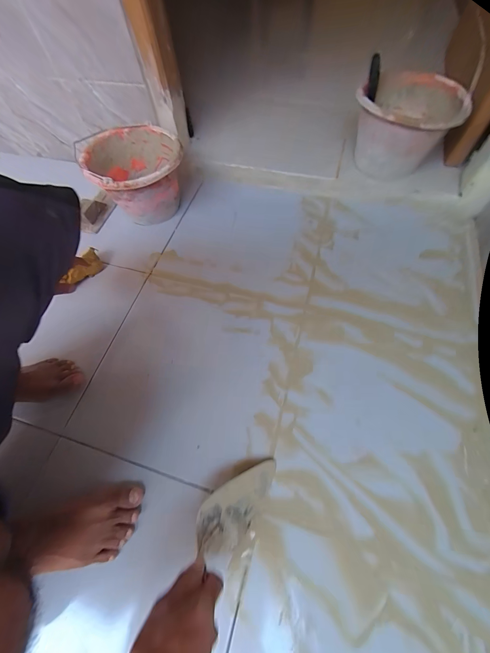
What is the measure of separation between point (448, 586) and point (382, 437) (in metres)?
0.205

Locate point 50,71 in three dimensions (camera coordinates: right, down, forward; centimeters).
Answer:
(-51.6, -67.4, 68.4)

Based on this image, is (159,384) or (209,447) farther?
(159,384)

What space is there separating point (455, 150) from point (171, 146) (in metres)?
0.718

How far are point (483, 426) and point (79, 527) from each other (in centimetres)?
69.9

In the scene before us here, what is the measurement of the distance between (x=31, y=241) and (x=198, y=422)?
1.261 feet

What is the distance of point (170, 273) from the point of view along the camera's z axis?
65.1cm

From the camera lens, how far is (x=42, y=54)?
0.655 meters

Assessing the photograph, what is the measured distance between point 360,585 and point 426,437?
25.3 centimetres

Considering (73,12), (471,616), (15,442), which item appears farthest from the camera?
(73,12)

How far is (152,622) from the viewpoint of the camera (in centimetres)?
27.0

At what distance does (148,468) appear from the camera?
46.8 cm

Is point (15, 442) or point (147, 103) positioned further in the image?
point (147, 103)

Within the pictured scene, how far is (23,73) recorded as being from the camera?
0.698m

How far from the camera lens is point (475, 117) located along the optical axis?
1.859ft

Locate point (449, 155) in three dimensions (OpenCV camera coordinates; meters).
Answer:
(0.520, -0.435, 0.658)

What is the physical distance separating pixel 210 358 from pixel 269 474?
0.242 m

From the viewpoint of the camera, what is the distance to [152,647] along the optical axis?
255mm

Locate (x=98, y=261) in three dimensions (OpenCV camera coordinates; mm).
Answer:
(-374, -166, 661)

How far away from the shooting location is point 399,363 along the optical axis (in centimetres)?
51.3

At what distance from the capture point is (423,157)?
637 millimetres

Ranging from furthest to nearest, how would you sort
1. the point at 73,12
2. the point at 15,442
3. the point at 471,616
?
the point at 73,12, the point at 15,442, the point at 471,616
